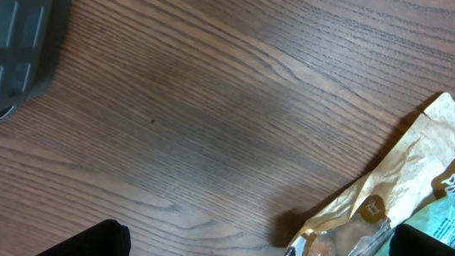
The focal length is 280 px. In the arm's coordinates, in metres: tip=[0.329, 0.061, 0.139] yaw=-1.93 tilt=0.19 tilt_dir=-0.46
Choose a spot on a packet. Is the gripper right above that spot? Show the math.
Packet: at (440, 163)
Spot straight below the gripper: (252, 133)
Error right in the picture ~ 0.153 m
Error up in the picture ~ -0.018 m
Picture right, in the arm's axes = (cos(yaw), sin(yaw)) = (cos(-1.93), sin(-1.93)) = (-0.352, -0.936)
Picture up, in the arm's axes = (-sin(yaw), cos(yaw)) = (0.936, -0.352)
Move = error right * picture right + error up * picture up = 0.153 * (-0.352, -0.936) + (-0.018) * (0.936, -0.352) = (-0.071, -0.137) m
Target = tip + move = (0.329, 0.061) + (-0.071, -0.137) = (0.258, -0.076) m
Length of the move = sqrt((-0.071)**2 + (-0.137)**2) = 0.154 m
Lined up (within 0.02 m)? 0.154 >= 0.02, so no
